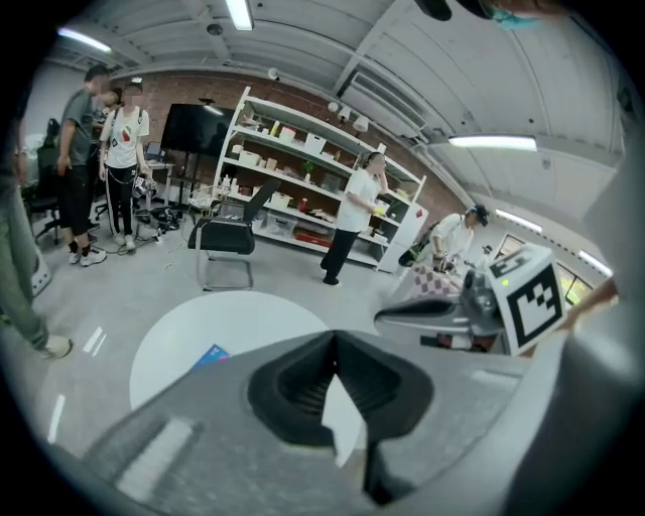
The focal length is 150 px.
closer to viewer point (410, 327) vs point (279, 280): Point (410, 327)
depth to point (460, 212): 3.29 m
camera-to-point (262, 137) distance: 1.48 m
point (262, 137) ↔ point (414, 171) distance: 2.79 m
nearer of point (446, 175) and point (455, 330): Point (455, 330)
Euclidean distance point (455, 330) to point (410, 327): 0.04 m
